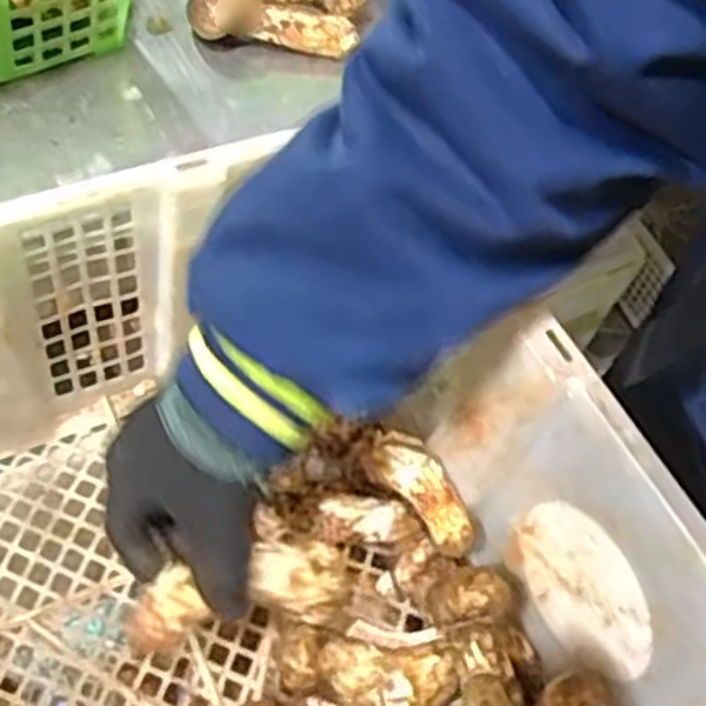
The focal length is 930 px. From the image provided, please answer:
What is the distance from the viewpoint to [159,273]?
484 millimetres

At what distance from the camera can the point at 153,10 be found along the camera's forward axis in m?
0.536

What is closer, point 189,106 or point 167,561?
point 167,561

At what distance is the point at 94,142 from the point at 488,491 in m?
0.272

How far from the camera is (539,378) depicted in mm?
419

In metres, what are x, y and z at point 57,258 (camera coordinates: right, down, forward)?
(-0.146, -0.046, 0.442)

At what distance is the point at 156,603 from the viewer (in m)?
0.421

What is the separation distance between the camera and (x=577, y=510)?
0.436m

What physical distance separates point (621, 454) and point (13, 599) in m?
0.305

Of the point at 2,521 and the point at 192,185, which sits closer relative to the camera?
the point at 192,185

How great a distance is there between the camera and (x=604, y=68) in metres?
0.300

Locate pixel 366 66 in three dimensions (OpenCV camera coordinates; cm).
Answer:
(0.5, -10.8, 34.2)

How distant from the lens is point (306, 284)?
350 mm

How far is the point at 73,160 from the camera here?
470mm

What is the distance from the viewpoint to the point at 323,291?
0.350m

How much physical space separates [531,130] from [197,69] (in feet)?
0.853

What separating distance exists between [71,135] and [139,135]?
0.037m

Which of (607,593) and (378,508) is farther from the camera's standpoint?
(378,508)

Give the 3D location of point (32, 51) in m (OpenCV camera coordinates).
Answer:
(-0.173, -0.162, 0.471)

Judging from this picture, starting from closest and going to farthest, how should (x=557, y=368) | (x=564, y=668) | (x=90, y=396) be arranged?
(x=557, y=368)
(x=564, y=668)
(x=90, y=396)

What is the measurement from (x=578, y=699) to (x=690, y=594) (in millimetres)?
83

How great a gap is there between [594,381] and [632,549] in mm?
70

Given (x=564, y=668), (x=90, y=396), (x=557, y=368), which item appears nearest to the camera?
(x=557, y=368)
